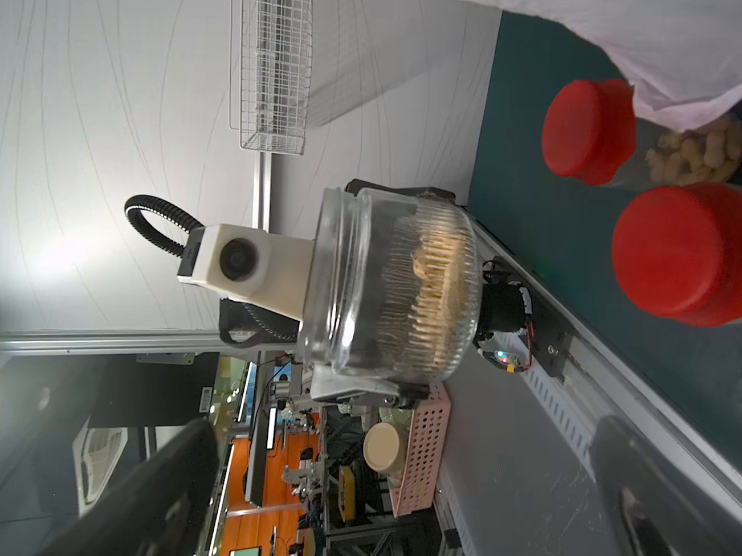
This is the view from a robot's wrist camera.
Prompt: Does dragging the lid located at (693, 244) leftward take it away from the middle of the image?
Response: no

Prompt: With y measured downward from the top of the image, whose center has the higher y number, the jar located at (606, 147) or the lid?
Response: the lid

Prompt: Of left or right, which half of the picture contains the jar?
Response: right

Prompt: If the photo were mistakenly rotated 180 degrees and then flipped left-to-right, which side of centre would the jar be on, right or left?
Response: right

